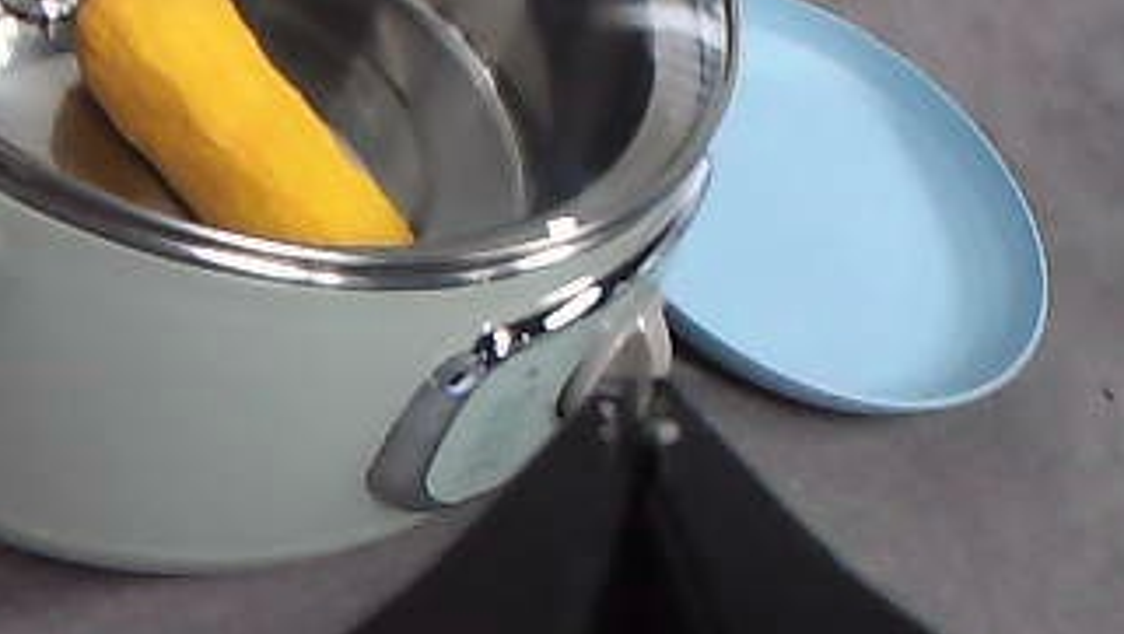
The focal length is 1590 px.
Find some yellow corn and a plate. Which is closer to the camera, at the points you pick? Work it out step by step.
Yellow corn: at (176, 71), depth: about 39.9 cm
Plate: at (863, 250), depth: about 58.2 cm
Compare the depths: 39.9 < 58.2
Closer: yellow corn
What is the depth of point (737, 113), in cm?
60.8
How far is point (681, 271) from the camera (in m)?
0.54
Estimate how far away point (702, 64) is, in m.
0.42
